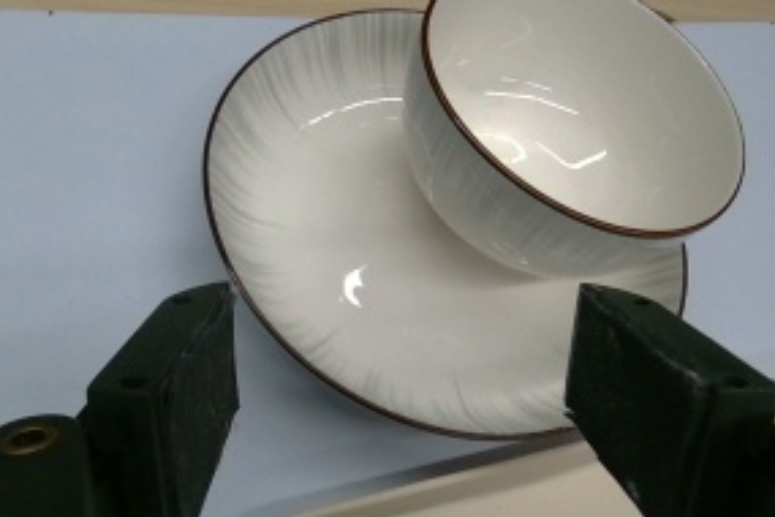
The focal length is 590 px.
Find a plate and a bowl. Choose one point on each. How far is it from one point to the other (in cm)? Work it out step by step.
Plate: pixel (433, 333), depth ≈ 21.6 cm
Bowl: pixel (575, 140), depth ≈ 23.4 cm
Offset in the image plane ≈ 9.7 cm
Depth offset = 23.4 - 21.6 = 1.8 cm
Straight-line distance = √(offset in the image plane² + depth offset²) = √(9.7² + 1.8²) = 9.9 cm
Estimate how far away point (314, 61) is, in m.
0.234
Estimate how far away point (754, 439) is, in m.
0.073
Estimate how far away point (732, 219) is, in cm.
28.9
